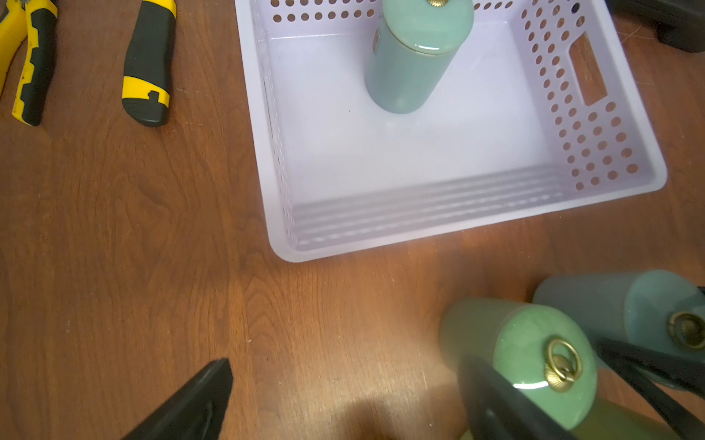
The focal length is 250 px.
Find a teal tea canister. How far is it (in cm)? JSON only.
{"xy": [424, 28], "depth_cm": 20.0}
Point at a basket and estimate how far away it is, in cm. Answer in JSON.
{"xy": [517, 144], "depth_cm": 29.4}
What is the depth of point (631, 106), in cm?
22.2
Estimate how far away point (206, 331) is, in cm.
22.8
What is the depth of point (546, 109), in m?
0.292
